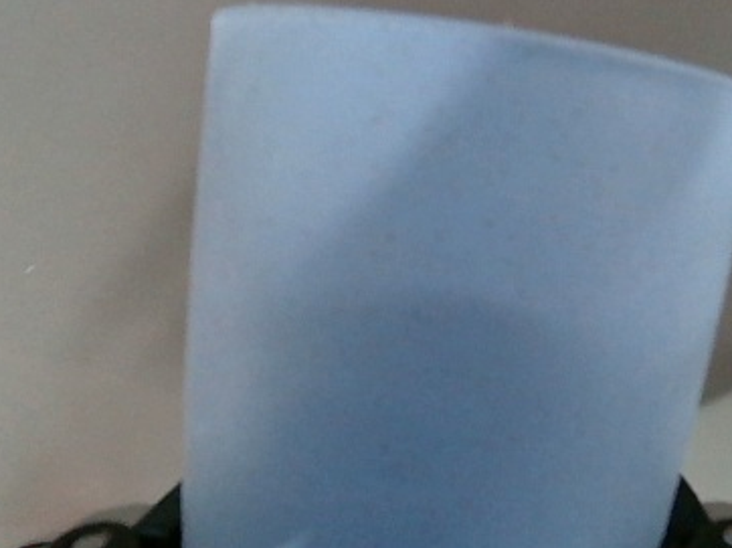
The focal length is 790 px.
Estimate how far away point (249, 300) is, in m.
0.09
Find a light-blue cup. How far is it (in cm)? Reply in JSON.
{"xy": [466, 227], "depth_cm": 8.2}
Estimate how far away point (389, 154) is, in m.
0.08
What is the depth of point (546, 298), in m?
0.09
